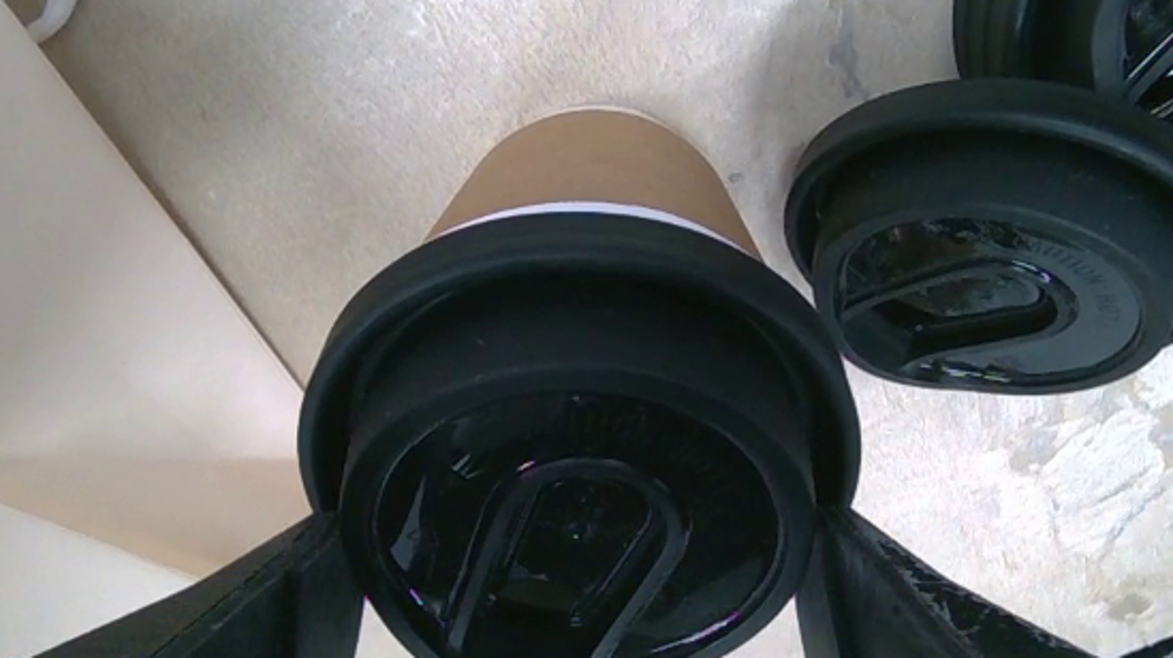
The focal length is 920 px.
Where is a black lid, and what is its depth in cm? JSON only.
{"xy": [580, 413], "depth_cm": 12.5}
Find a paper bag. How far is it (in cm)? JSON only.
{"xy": [7, 398], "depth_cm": 19.1}
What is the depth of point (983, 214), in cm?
16.1
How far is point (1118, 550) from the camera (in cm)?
28.5
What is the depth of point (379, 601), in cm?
14.0
